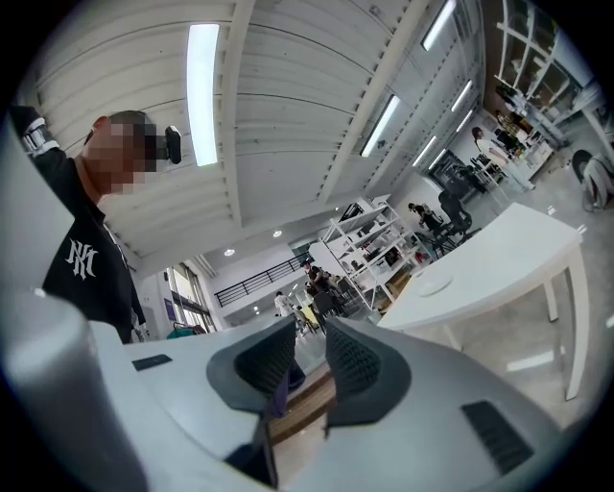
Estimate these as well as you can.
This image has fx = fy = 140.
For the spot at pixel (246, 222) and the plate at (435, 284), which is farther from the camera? The spot at pixel (246, 222).
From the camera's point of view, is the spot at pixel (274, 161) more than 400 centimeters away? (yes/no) No.
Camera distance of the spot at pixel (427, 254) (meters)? About 3.168 meters.
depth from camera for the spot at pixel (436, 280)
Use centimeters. About 60.9 centimeters.
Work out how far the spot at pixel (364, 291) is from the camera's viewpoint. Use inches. About 102.5 inches.
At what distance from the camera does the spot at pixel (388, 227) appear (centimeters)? About 307.8 centimeters.
